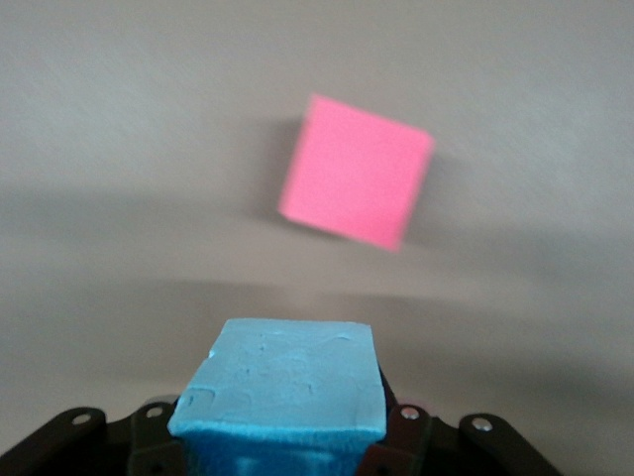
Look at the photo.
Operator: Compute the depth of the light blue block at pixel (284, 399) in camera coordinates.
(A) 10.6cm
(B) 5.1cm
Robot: (A) 10.6cm
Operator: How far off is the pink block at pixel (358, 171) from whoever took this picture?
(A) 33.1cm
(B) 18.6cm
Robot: (B) 18.6cm
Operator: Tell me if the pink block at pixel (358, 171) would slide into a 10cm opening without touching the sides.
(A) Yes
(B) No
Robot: (A) Yes
